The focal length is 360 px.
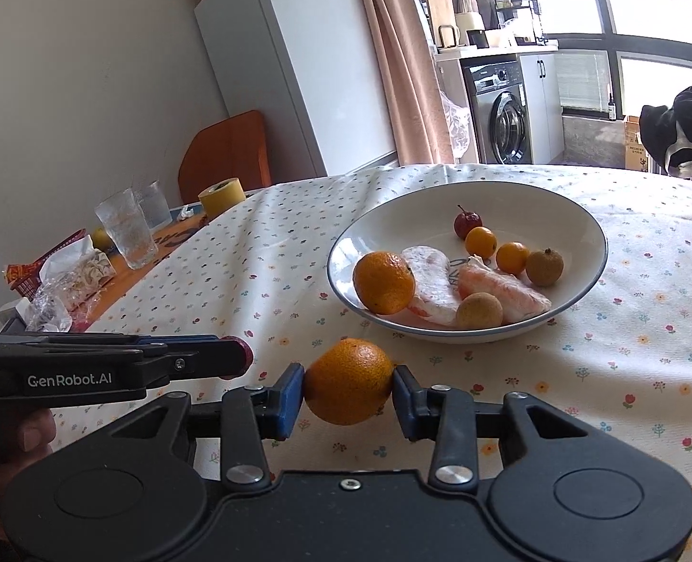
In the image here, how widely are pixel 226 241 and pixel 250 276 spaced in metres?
0.162

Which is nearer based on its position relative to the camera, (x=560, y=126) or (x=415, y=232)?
(x=415, y=232)

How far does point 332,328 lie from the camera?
25.7 centimetres

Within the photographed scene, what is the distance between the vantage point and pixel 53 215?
93.9 centimetres

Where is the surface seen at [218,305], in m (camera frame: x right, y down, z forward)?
(-0.122, 0.023, 0.325)

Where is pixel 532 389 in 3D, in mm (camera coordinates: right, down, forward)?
(99, 58, 165)

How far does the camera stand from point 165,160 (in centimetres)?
119.4

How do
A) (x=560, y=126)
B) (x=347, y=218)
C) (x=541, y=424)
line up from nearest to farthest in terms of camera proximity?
(x=541, y=424)
(x=347, y=218)
(x=560, y=126)

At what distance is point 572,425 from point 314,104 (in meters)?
1.061

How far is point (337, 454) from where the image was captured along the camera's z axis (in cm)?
16.9

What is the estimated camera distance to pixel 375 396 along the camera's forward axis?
0.389 ft

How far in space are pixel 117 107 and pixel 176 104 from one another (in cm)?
24.0

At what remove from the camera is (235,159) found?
111.6cm

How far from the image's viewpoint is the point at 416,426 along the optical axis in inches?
3.47

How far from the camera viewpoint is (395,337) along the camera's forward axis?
22.8 cm

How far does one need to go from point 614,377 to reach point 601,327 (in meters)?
0.042

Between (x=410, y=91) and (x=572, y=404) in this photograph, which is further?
(x=410, y=91)

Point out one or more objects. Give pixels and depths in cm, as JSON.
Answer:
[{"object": "yellow tape roll", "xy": [222, 195], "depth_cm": 56.5}, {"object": "white bowl", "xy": [578, 219], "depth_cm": 22.3}, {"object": "orange chair", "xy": [225, 147], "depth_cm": 114.2}, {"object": "small red fruit", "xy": [467, 223], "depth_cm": 28.4}]
